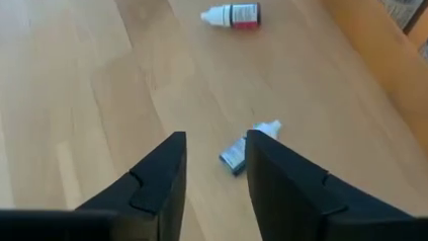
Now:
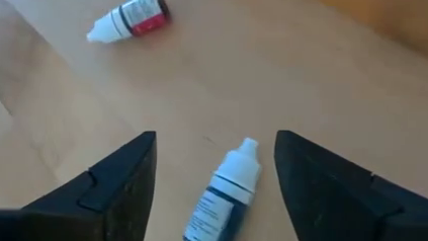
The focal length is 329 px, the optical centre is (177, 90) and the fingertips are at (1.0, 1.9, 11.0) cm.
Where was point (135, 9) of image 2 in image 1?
[240, 12]
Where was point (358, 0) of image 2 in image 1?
[380, 69]
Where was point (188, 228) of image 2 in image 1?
[225, 153]
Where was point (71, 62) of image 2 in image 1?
[183, 26]
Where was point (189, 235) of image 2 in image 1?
[224, 156]
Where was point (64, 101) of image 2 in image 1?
[170, 50]
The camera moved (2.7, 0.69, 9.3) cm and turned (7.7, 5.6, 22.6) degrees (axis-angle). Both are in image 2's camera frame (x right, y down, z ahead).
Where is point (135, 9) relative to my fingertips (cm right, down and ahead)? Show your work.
Match in image 1: (240, 12)
Lens distortion: small
Without the rotation = (240, 12) rotated by (-7.7, -5.6, -22.6) degrees = (182, 46)
Parallax in x = 182 - 135 = 47 px
Pixels from centre = 182 - 177 = 5 px
Depth = (focal length * move right - pixels from centre * move ahead) / parallax = (329 * 2.7 - 5 * 9.3) / 47 = (888.3 - 46.5) / 47 = 841.8 / 47 = 17.9 cm
Right of the camera = (x - centre x) * depth / focal length = (135 - 177) * 17.9 / 329 = -2.3 cm
Down from the camera = (y - centre y) * depth / focal length = (9 - 90) * 17.9 / 329 = -4.4 cm
From the fingertips = (right, down, depth) - fingertips = (-2.3, -4.4, 17.9) - (1.0, 1.9, 11.0) = (-3.3, -6.3, 6.9) cm
Is that point where the fingertips would close? no
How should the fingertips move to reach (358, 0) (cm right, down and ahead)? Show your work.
Match in image 1: (380, 69)
Lens distortion: small
Without the rotation = (380, 69) rotated by (-7.7, -5.6, -22.6) degrees = (323, 47)
Parallax in y = 47 - 0 = 47 px
Pixels from centre = 47 - 90 = -43 px
Depth = (focal length * move down - pixels from centre * move ahead) / parallax = (329 * 0.69 - (-43) * 9.3) / 47 = (227.01 - (-399.9)) / 47 = 626.91 / 47 = 13.3 cm
Right of the camera = (x - centre x) * depth / focal length = (358 - 177) * 13.3 / 329 = 7.3 cm
Down from the camera = (y - centre y) * depth / focal length = (0 - 90) * 13.3 / 329 = -3.6 cm
From the fingertips = (right, down, depth) - fingertips = (7.3, -3.6, 13.3) - (1.0, 1.9, 11.0) = (6.3, -5.5, 2.3) cm
Is that point where the fingertips would close? no
